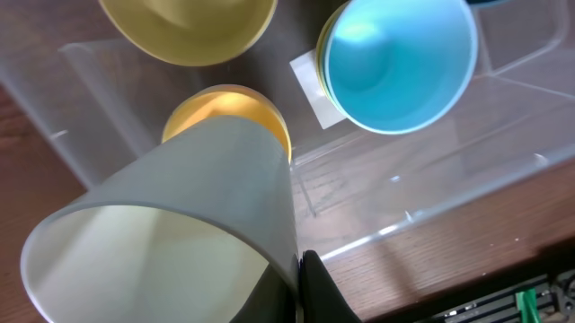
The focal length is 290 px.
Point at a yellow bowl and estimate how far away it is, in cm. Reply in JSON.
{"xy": [194, 32], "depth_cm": 23.5}
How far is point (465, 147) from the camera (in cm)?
30.3
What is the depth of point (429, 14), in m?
0.161
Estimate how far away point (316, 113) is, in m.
0.283
